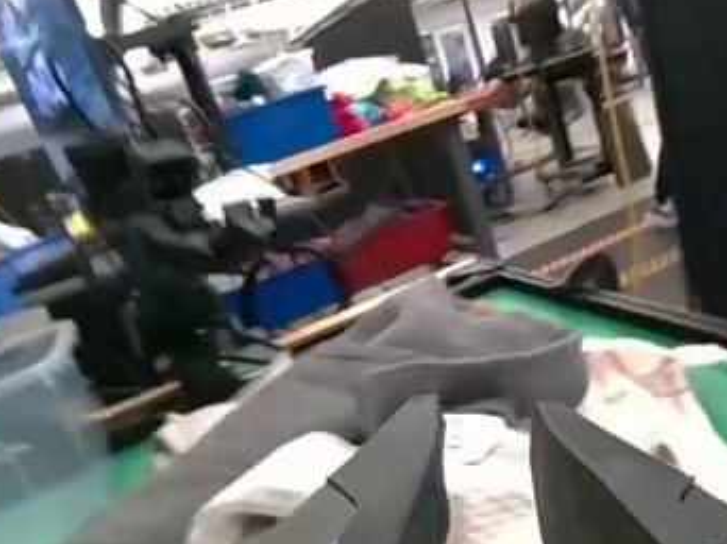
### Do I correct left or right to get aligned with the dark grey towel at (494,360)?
Right.

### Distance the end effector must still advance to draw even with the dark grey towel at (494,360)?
23.9 centimetres.

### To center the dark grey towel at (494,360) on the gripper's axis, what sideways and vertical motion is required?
2.6 centimetres right / 10.2 centimetres down.

